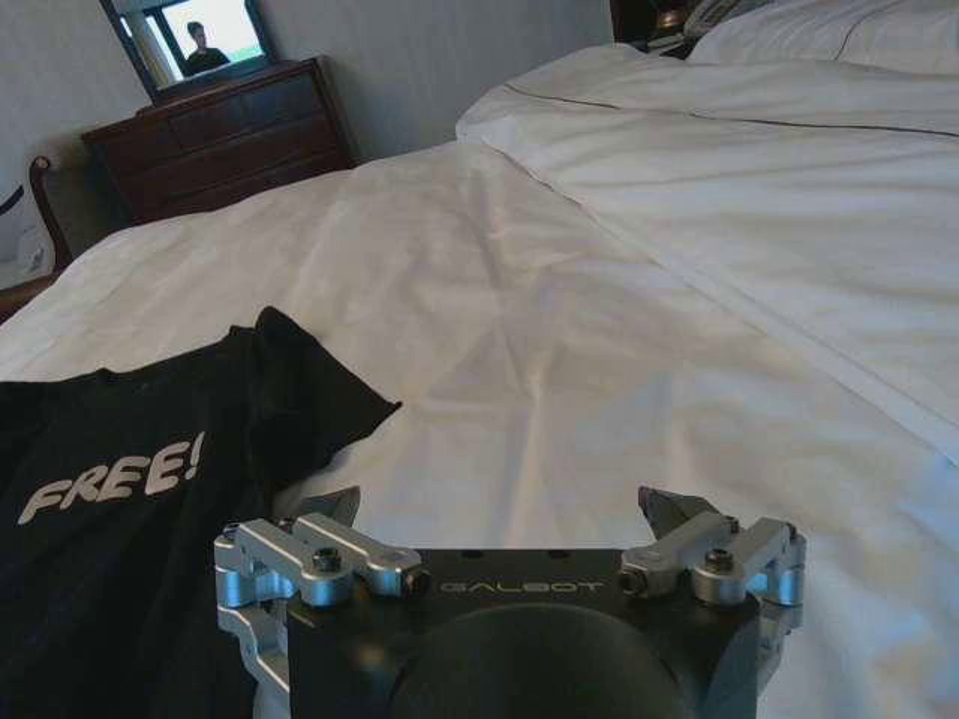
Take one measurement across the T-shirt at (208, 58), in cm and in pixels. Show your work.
Actual size ≈ 20.4 cm
Edges: (187, 65), (224, 54)
Size in the image = √((224 − 187)² + (65 − 54)²) = 39 px
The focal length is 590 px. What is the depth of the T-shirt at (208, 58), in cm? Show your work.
Depth = focal length × actual size / size in the image = 590 × 20.4 / 39 = 308.6 cm
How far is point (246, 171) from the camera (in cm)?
288.6
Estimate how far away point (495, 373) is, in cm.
48.1
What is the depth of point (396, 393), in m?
0.52
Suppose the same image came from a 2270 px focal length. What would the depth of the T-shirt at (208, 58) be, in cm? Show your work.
Depth = focal length × actual size / size in the image = 2270 × 20.4 / 39 = 1187.4 cm
